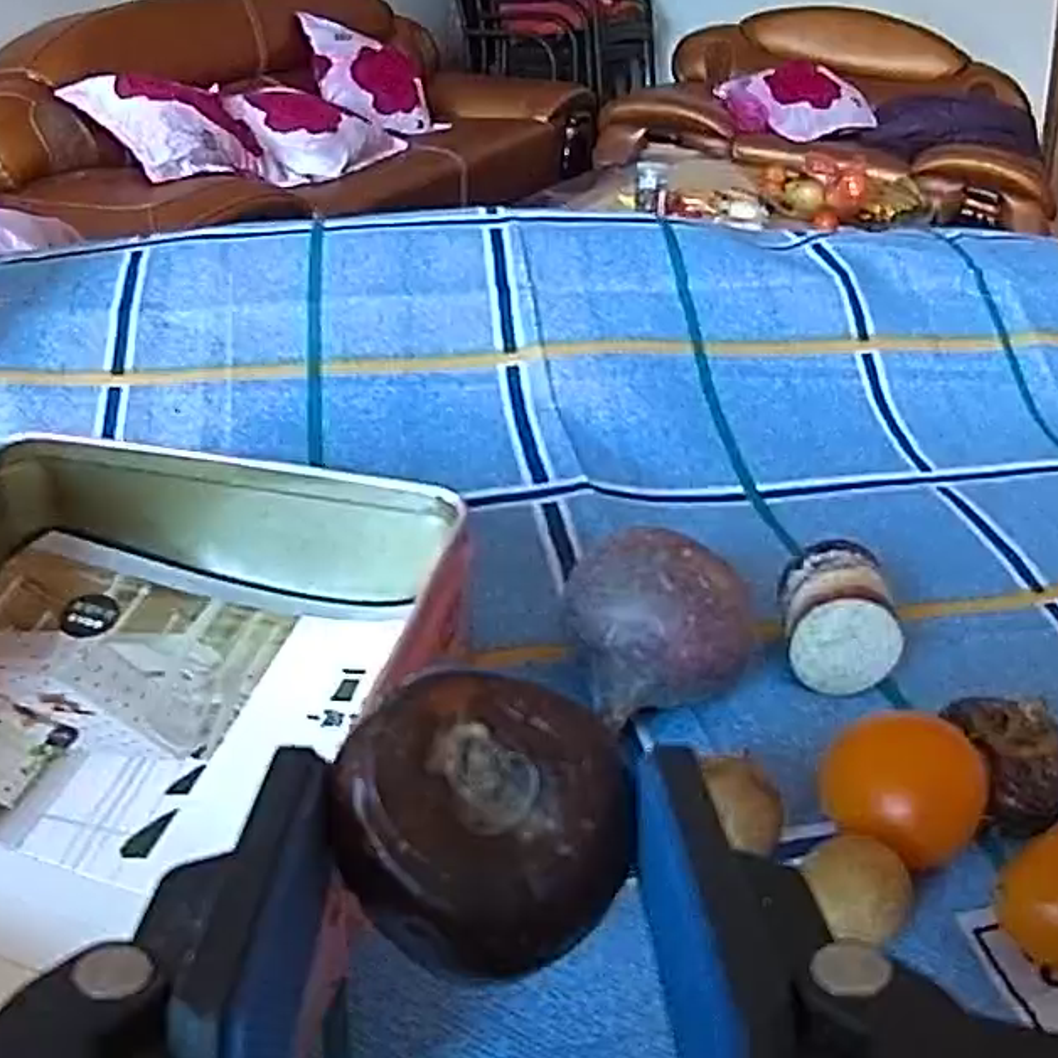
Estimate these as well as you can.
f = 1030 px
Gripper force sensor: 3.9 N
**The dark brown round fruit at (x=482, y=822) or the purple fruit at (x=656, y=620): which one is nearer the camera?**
The dark brown round fruit

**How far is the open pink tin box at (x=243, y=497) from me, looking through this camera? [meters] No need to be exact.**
0.28 meters

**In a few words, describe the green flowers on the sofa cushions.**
The flowers are magenta, not green.

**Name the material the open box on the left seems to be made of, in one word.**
Metal

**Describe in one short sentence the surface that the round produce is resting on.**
It is resting on a blue checked cloth.

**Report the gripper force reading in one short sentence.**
The gripper force reading is 3.9 N.

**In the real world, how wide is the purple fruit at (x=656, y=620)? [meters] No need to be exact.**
0.05 meters

